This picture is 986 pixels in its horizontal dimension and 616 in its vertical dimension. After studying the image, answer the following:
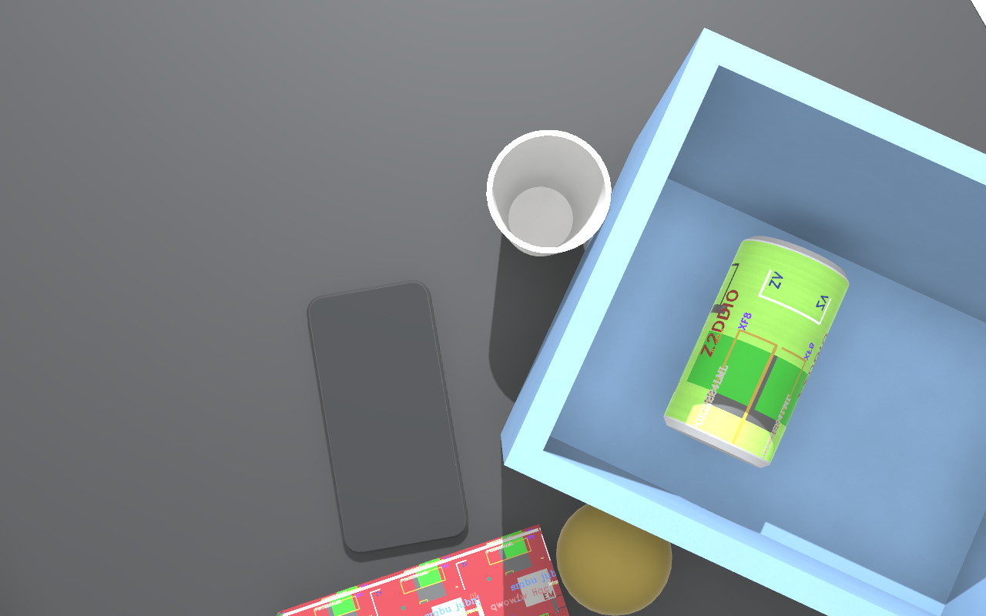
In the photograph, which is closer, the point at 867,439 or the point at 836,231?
the point at 836,231

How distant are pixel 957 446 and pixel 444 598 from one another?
12.81 inches

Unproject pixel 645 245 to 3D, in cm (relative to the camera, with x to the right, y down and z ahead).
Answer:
(9.5, -3.9, 65.1)

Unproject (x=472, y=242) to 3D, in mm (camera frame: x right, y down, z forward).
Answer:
(-13, -41, 654)

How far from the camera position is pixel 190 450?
646mm

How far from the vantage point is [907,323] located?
2.125ft

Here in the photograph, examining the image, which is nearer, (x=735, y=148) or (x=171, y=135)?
(x=735, y=148)

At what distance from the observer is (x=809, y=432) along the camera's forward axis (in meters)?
0.643

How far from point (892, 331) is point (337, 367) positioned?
1.123 ft

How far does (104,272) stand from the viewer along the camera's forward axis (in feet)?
2.143

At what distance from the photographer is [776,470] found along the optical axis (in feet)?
2.106

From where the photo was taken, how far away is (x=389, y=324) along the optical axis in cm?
64.3

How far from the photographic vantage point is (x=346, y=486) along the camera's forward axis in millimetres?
636

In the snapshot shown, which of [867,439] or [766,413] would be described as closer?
[766,413]

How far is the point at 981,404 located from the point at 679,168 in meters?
0.239

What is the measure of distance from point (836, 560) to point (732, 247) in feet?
0.658

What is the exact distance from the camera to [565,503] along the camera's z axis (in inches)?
25.34

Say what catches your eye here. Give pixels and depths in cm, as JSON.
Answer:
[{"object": "ball", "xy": [611, 562], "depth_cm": 57.6}, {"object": "can", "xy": [757, 349], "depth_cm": 58.1}]
